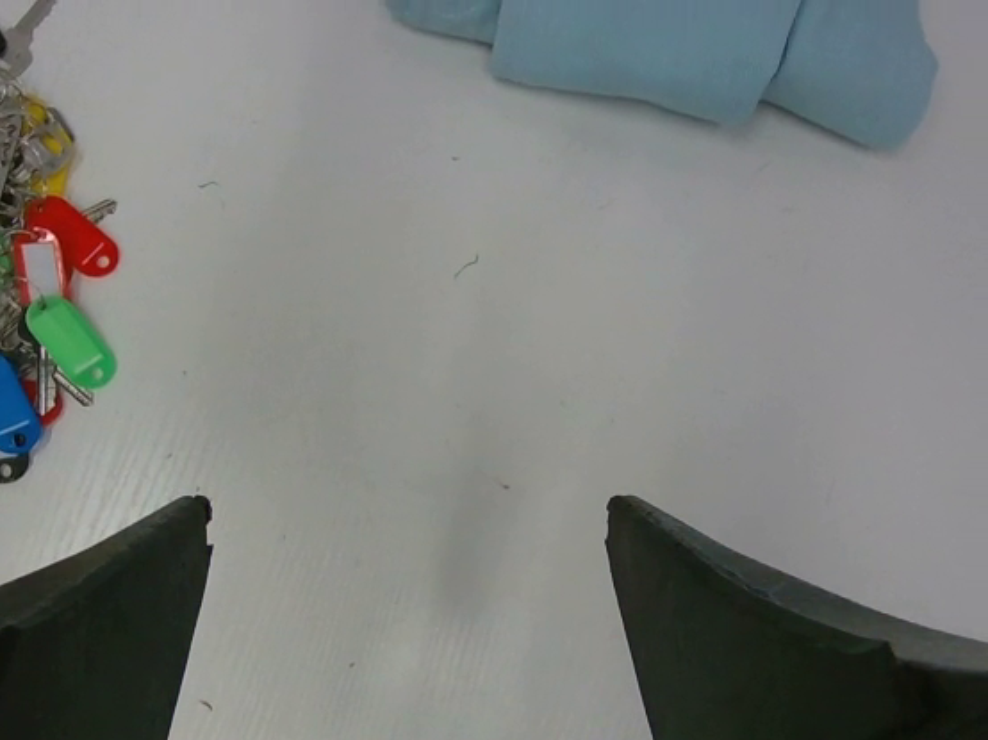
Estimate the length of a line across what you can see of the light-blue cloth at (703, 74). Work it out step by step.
Actual span ≈ 22.1 cm
Endpoints: (496, 74), (935, 74)
Span in the image = 935 - 496 = 439 px
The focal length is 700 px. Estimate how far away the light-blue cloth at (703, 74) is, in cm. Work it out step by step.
Depth = focal length · actual span / span in the image = 700 · 22.1 / 439 = 35.2 cm
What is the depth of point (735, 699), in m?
0.092
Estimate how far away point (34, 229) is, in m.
0.321
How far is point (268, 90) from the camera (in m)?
0.354
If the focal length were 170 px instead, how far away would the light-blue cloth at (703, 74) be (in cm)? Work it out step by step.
Depth = focal length · actual span / span in the image = 170 · 22.1 / 439 = 8.6 cm
